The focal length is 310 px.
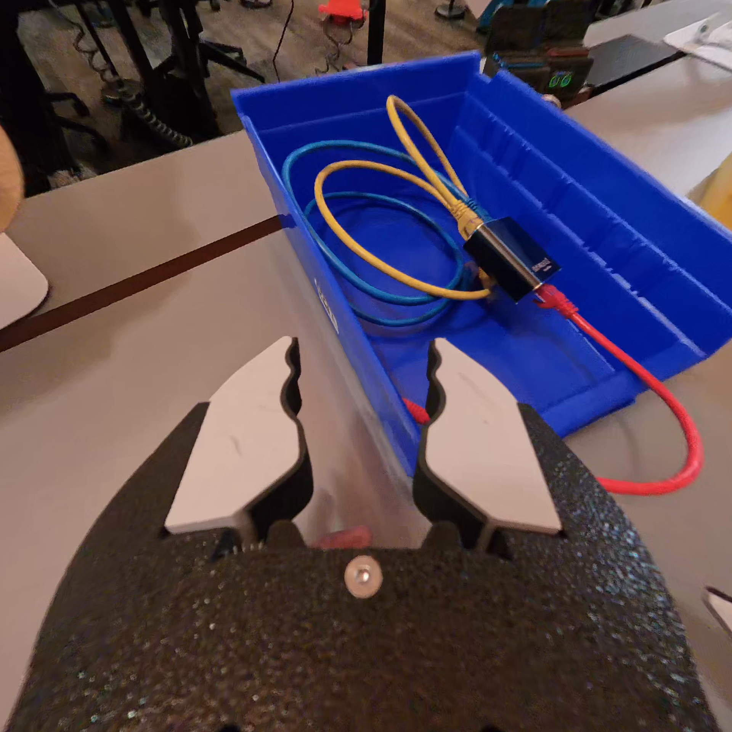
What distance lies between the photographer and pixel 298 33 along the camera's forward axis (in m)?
2.222

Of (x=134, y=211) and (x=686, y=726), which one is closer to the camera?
(x=686, y=726)

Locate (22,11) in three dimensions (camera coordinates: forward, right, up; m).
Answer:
(0.864, -0.966, 0.999)

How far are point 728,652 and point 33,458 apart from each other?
42.4 cm

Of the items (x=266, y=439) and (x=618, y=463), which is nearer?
(x=266, y=439)

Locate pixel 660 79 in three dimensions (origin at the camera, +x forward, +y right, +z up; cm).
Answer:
(49.9, 47.9, 46.5)

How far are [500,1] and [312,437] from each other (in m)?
3.467

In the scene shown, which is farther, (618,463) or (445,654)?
(618,463)

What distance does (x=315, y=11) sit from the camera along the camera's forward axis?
2.428m

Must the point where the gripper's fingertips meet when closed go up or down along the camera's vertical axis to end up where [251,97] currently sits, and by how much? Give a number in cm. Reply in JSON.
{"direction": "up", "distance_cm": 18.1}

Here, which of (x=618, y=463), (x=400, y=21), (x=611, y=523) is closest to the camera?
(x=611, y=523)

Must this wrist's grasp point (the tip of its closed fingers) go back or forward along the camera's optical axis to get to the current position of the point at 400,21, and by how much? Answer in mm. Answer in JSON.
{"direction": "forward", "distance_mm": 2260}

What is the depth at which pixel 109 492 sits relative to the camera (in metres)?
0.191

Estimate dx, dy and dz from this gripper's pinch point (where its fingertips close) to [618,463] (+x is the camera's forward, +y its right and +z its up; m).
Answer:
(0.068, 0.174, -0.077)

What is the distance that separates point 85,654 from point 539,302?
0.260m

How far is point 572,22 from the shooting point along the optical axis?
1.339ft

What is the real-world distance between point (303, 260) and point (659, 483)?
9.43 inches

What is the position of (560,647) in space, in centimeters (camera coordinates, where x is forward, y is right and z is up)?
(4.2, 2.7, -3.8)

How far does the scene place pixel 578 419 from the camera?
17.0cm

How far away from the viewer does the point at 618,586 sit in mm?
51

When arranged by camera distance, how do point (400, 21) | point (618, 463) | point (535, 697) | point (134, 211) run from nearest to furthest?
point (535, 697) → point (618, 463) → point (134, 211) → point (400, 21)

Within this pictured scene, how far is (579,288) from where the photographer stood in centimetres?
24.3

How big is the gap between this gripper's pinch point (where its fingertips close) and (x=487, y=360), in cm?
13.9

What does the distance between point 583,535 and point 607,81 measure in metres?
0.734

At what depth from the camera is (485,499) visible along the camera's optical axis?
2.54 inches

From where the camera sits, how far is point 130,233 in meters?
0.291

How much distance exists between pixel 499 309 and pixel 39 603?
355mm
